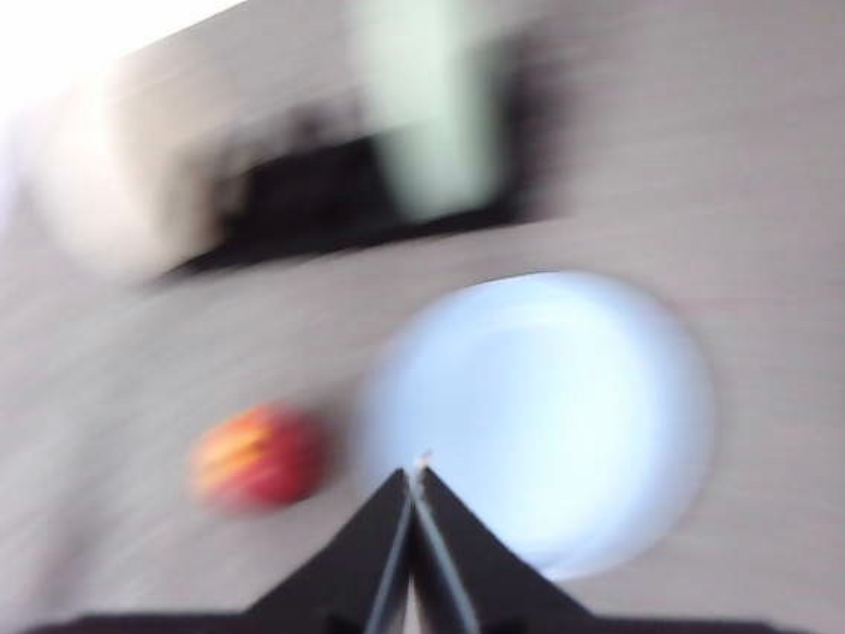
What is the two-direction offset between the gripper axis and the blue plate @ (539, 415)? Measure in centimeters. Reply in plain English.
Move the gripper 8 cm right and 12 cm down.
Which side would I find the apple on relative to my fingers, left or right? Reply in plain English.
Left, judging by the image.
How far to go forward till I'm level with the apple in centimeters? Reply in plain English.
Approximately 28 cm.
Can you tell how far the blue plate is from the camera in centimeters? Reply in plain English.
It's about 43 cm away.
